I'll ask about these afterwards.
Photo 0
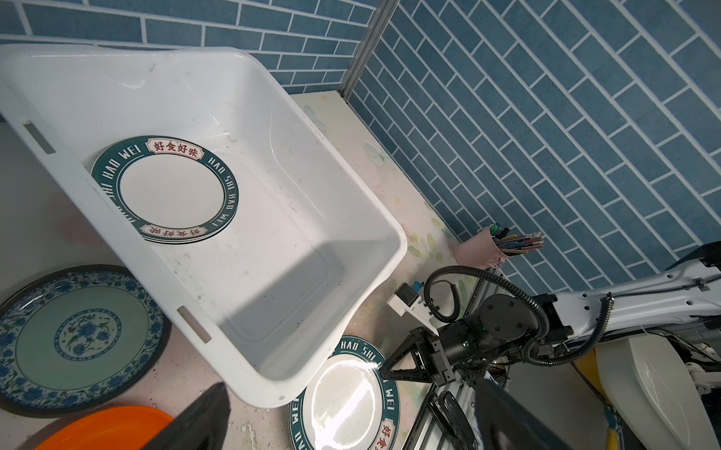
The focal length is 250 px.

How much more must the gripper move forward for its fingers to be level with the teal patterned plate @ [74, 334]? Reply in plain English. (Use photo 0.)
The forward offset of the teal patterned plate @ [74, 334] from the gripper's fingertips along the tool axis is 15.4 cm.
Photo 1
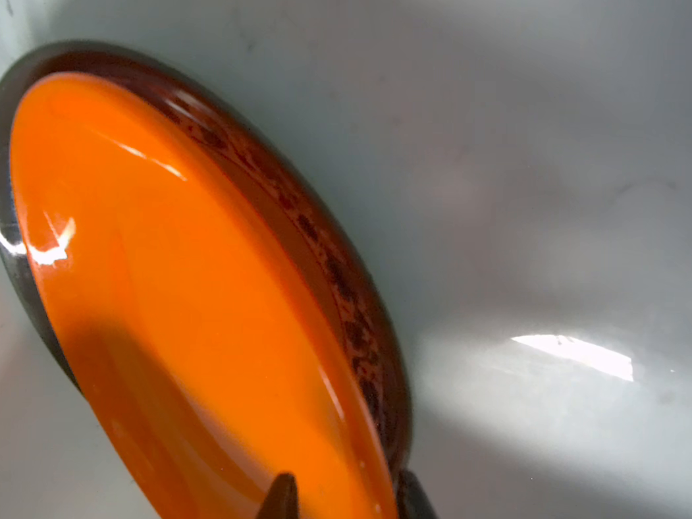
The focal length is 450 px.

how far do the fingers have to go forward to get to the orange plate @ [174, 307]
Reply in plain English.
Depth-wise, along the approach, the orange plate @ [174, 307] lies in front of the fingers by 5.0 cm.
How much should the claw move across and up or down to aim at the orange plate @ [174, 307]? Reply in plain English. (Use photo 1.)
Aiming the tool tip at the orange plate @ [174, 307] without moving forward requires 4.7 cm to the left and 1.1 cm up.
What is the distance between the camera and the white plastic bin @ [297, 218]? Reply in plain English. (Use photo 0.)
The z-distance from the camera to the white plastic bin @ [297, 218] is 50.0 cm.
